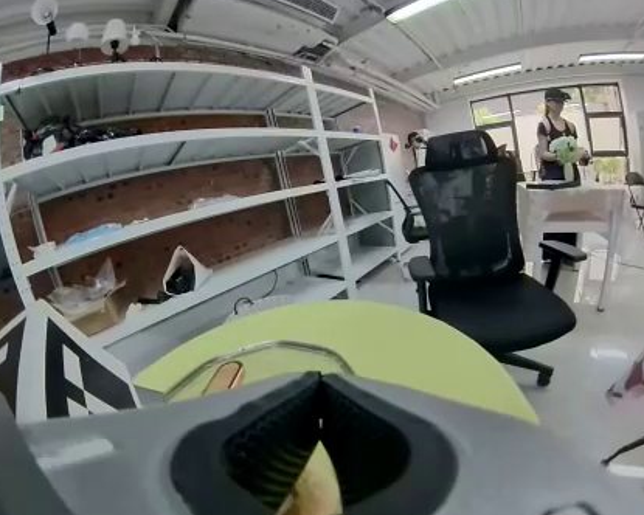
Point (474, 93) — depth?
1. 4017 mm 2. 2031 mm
1.
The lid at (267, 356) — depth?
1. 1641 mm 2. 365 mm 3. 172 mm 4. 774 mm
2.
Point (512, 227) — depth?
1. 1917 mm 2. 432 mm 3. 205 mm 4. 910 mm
4.
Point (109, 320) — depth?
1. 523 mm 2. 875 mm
2.
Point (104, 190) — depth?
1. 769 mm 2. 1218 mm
2.
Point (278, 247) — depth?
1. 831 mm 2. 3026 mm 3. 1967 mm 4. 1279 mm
3.
